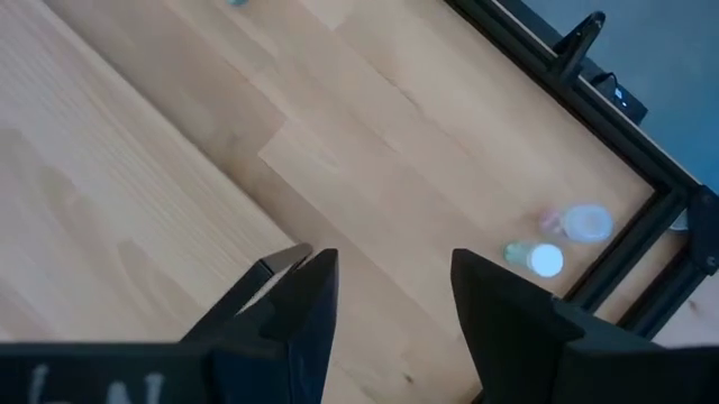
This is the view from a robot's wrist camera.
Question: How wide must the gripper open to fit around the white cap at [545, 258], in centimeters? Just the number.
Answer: 2.9

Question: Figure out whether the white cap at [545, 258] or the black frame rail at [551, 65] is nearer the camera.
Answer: white cap

